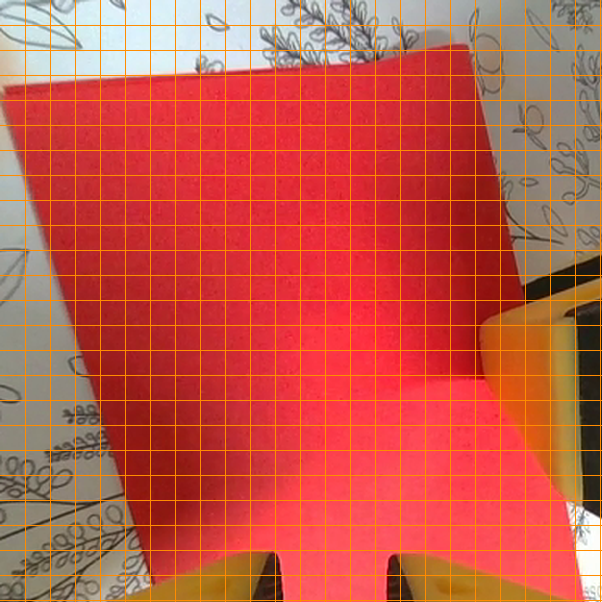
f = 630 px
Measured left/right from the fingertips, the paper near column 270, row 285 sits 1.2 centimetres to the left.
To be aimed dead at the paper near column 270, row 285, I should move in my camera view up.
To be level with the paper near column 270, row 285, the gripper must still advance 4.2 centimetres.
